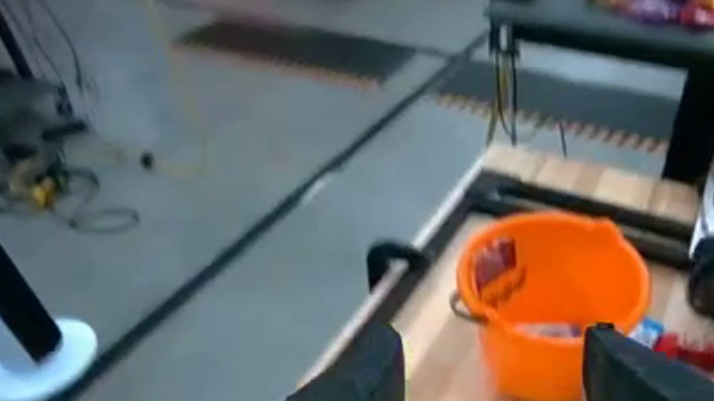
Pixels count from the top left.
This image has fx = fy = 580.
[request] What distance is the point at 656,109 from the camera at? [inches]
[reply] It's roughly 100.5 inches from the lens.
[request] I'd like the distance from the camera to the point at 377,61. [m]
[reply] Its depth is about 3.303 metres.
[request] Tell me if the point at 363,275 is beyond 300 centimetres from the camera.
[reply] No.
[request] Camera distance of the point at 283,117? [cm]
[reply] Roughly 288.4 centimetres from the viewpoint.
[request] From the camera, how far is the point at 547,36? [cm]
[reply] That's 95.8 centimetres.
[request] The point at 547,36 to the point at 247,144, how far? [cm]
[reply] 192.4 centimetres or so.
